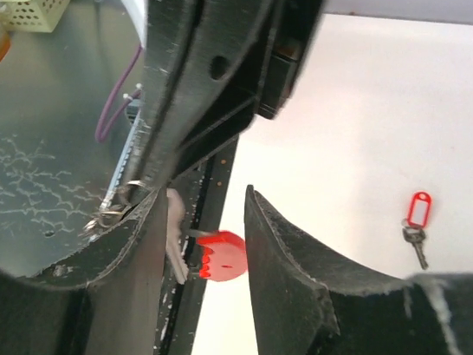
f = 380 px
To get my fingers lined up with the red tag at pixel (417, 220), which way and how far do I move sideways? Just about 26.3 centimetres right.
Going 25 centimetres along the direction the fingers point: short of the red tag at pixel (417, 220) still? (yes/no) No
